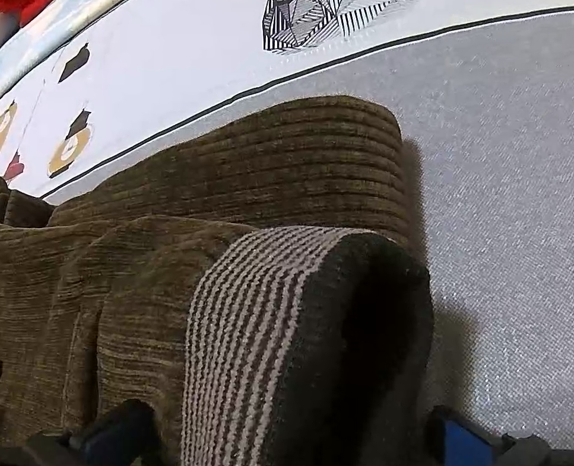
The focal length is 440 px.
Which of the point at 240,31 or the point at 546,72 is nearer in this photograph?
the point at 546,72

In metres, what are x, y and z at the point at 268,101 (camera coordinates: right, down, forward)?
(-0.011, -0.082, 0.265)

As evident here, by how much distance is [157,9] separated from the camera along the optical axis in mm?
430

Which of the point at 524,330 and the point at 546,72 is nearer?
the point at 524,330

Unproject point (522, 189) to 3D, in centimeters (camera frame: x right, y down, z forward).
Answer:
(9.7, -2.1, 16.6)

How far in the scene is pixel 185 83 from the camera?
32.1 cm

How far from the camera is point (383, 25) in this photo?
0.824 ft

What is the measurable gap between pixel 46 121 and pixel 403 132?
417 millimetres

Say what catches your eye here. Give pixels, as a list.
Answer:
- striped grey waistband (257, 356)

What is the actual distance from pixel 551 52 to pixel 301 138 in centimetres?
14.6

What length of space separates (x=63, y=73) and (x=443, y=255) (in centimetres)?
52.3

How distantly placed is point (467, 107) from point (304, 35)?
13.3 cm

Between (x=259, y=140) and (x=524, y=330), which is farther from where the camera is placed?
(x=259, y=140)

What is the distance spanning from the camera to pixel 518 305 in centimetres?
14.7

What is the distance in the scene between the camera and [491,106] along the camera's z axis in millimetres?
191

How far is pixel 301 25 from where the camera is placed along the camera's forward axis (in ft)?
0.95

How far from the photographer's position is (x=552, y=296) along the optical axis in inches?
5.58

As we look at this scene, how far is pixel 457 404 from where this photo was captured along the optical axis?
0.465 feet
